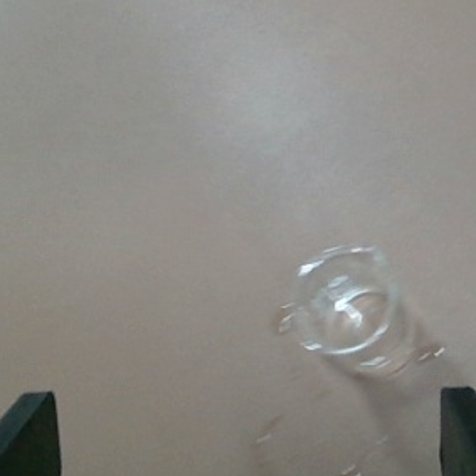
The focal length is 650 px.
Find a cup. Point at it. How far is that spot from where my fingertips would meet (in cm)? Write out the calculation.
Where the fingertips would meet: pixel (251, 397), depth: about 16.4 cm
Cup: pixel (340, 308), depth: about 34.9 cm
Forward = object depth - fingertip depth = 34.9 - 16.4 = 18.5 cm
Right of the fingertips: about 3.5 cm
Down from the fingertips: about 2.0 cm
Straight-line distance = sqrt(forward^2 + right^2 + down^2) = sqrt(18.5^2 + 3.5^2 + 2.0^2) = 18.9 cm
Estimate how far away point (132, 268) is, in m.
0.41
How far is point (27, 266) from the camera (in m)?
0.45
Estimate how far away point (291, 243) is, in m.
0.38
